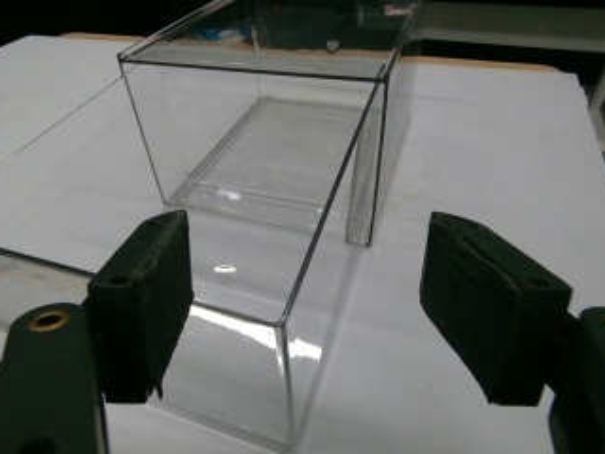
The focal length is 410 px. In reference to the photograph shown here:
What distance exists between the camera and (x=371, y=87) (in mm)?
195

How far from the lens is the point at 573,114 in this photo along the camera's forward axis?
0.388 meters

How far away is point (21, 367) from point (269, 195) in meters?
0.261

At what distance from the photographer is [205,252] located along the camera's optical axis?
26.7 centimetres

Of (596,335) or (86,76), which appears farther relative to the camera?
(86,76)

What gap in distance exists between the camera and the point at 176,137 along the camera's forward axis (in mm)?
280

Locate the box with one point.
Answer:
[271,122]

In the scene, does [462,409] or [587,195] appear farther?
[587,195]

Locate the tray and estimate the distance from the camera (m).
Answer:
[237,282], 0.247 m

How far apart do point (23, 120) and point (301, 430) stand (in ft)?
1.444

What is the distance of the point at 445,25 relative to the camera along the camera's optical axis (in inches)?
69.82

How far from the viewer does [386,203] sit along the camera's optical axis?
300mm

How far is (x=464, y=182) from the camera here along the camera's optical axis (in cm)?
31.6

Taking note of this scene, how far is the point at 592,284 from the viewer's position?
0.242 metres

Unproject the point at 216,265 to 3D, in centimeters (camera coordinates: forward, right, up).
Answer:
(25.8, -5.5, -2.5)

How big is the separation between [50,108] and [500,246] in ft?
1.655

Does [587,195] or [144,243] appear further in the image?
[587,195]

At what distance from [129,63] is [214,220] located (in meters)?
0.115

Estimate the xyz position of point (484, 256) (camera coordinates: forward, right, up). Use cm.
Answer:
(8.0, 3.4, -0.6)
